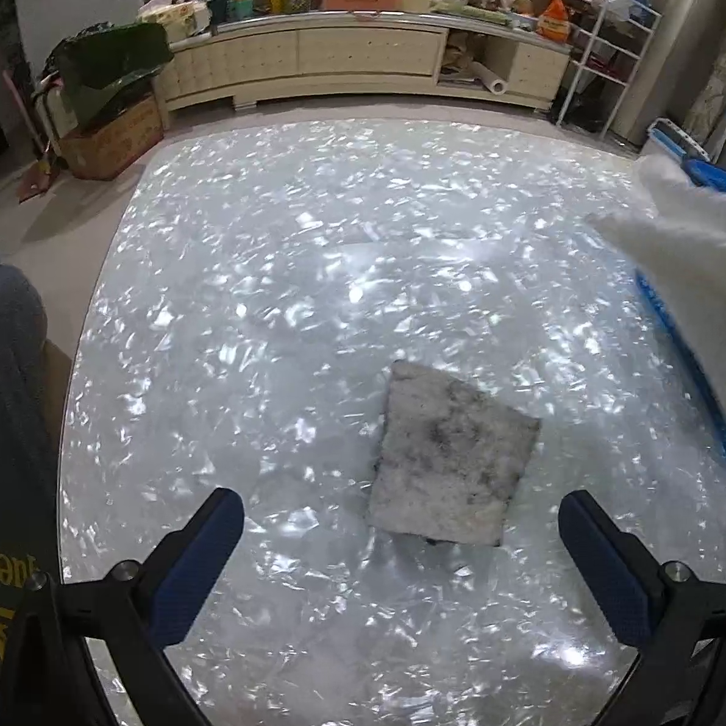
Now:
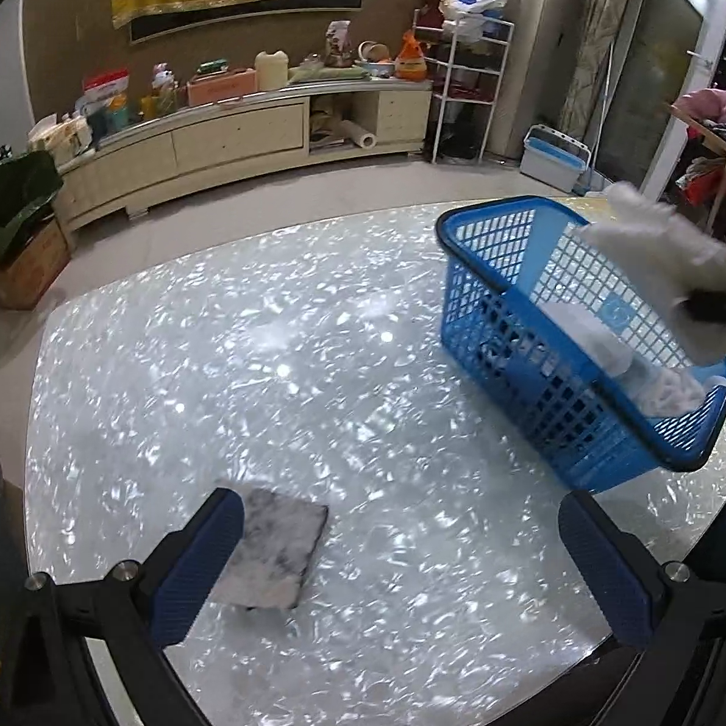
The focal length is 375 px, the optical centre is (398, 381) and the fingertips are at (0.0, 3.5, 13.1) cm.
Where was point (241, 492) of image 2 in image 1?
[436, 381]
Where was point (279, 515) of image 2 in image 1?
[487, 418]
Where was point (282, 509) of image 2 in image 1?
[489, 411]
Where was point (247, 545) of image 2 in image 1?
[441, 452]
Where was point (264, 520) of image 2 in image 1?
[468, 421]
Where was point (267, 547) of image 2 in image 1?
[470, 458]
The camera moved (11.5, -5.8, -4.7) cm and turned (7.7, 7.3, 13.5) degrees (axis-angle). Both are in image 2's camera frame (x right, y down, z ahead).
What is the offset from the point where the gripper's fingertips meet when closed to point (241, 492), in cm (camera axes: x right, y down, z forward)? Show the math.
In image 1: (436, 381)
Lens distortion: too large to triangulate
Depth ≈ 25.6 cm
Right of the camera ≈ -11.9 cm
Down from the camera ≈ 8.4 cm
Offset = (right, down, depth) - fingertips = (-11.9, 8.4, 25.6) - (0.0, 3.5, 13.1) = (-11.9, 4.9, 12.5) cm
Between the fingers? no
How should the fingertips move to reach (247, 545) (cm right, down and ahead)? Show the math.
In image 1: (441, 452)
Lens distortion: too large to triangulate
Depth ≈ 22.9 cm
Right of the camera ≈ -10.6 cm
Down from the camera ≈ 11.5 cm
Offset = (right, down, depth) - fingertips = (-10.6, 11.5, 22.9) - (0.0, 3.5, 13.1) = (-10.6, 8.0, 9.8) cm
Between the fingers? no
